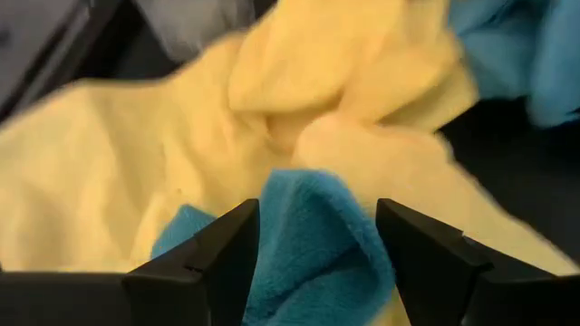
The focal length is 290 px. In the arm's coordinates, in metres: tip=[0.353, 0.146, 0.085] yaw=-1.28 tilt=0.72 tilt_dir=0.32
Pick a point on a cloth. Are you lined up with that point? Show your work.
Cloth: at (517, 33)
Going straight down, the gripper lands at: (314, 236)
Error right in the picture ~ 0.142 m
Error up in the picture ~ 0.136 m
Picture right, in the arm's axes = (cos(yaw), sin(yaw)) = (cos(-1.28), sin(-1.28)) = (0.287, -0.958)
Picture up, in the arm's axes = (-sin(yaw), cos(yaw)) = (0.958, 0.287)
Move = error right * picture right + error up * picture up = 0.142 * (0.287, -0.958) + 0.136 * (0.958, 0.287) = (0.171, -0.097) m
Target = tip + move = (0.353, 0.146) + (0.171, -0.097) = (0.524, 0.049) m
Length of the move = sqrt(0.171**2 + (-0.097)**2) = 0.197 m
Lined up (within 0.02 m)? 0.197 >= 0.02, so no
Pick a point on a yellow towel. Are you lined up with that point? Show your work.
Yellow towel: at (324, 91)
Going straight down, the gripper lands at: (314, 236)
Error right in the picture ~ 0.006 m
Error up in the picture ~ 0.076 m
Picture right, in the arm's axes = (cos(yaw), sin(yaw)) = (cos(-1.28), sin(-1.28)) = (0.287, -0.958)
Picture up, in the arm's axes = (-sin(yaw), cos(yaw)) = (0.958, 0.287)
Move = error right * picture right + error up * picture up = 0.006 * (0.287, -0.958) + 0.076 * (0.958, 0.287) = (0.075, 0.016) m
Target = tip + move = (0.353, 0.146) + (0.075, 0.016) = (0.428, 0.162) m
Length of the move = sqrt(0.075**2 + 0.016**2) = 0.077 m
Lined up (within 0.02 m)? 0.077 >= 0.02, so no
